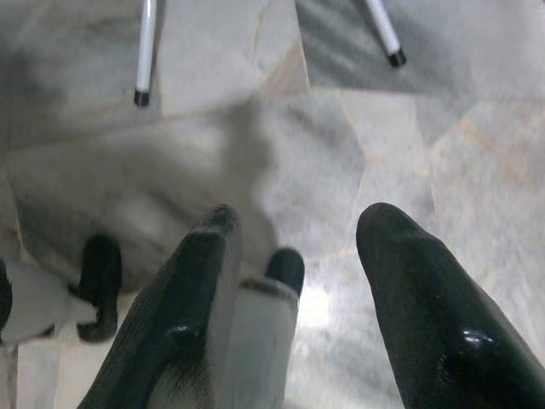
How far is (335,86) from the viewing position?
0.658 metres

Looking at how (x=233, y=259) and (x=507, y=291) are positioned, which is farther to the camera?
(x=507, y=291)

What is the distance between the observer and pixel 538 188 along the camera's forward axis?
628 mm

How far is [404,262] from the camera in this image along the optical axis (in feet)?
0.229

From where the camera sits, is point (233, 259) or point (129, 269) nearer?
point (233, 259)

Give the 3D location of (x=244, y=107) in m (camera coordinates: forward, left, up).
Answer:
(0.664, 0.048, 0.181)

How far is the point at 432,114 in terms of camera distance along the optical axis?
0.648 metres

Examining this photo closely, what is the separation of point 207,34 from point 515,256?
718mm

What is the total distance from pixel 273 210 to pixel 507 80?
50.8 cm

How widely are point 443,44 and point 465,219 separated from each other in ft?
1.105

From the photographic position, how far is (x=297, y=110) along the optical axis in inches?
25.89

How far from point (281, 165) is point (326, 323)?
0.301 m

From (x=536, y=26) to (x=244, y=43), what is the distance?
22.03 inches

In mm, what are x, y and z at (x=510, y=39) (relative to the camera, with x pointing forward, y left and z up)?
(654, -462, 310)

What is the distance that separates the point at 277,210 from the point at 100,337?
388 millimetres

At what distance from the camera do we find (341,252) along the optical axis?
633 millimetres

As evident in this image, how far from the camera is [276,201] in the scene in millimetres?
646

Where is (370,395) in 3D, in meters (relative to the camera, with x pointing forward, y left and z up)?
(0.607, -0.178, -0.343)

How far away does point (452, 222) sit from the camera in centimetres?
63.0

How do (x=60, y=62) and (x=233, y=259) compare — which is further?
(x=60, y=62)

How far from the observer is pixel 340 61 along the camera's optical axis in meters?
0.661
